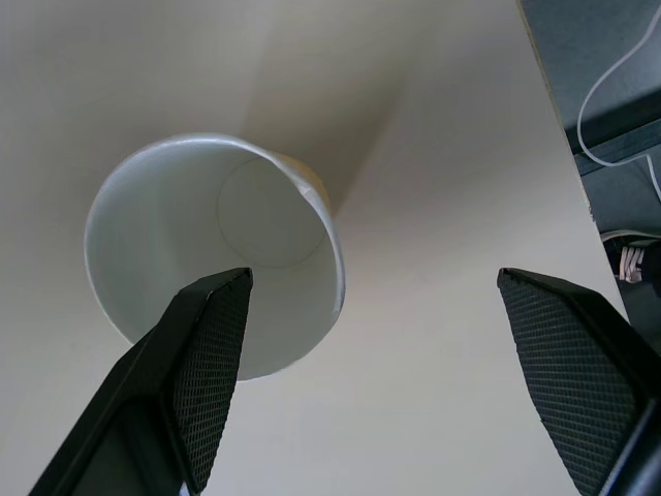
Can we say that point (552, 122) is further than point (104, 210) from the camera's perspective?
Yes

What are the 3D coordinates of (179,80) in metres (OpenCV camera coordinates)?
(-0.070, -0.079, 0.187)

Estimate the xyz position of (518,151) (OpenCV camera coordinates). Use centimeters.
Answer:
(9.0, -4.7, 19.3)

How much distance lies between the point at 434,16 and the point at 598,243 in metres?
0.138

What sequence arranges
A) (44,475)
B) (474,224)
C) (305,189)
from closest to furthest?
(44,475), (305,189), (474,224)

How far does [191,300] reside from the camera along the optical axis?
0.075 meters

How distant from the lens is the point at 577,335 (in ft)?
0.236

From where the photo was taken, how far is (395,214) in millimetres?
204

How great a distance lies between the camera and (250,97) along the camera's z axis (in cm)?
18.9

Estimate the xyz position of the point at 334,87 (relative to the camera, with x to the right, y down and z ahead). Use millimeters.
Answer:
(2, -75, 186)

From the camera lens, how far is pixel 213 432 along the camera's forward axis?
0.248 feet

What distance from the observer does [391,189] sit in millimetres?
200

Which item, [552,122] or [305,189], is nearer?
[305,189]

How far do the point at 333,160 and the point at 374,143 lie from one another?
2.1 cm

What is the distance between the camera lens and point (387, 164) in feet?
0.644

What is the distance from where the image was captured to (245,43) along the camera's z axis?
0.181 m

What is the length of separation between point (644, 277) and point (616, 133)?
328 millimetres

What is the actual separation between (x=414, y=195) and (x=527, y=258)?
0.068m

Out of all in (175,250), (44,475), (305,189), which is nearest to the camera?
(44,475)

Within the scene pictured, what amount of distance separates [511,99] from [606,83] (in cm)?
89.5

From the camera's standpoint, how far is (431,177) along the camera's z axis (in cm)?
19.8

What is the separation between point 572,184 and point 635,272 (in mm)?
831
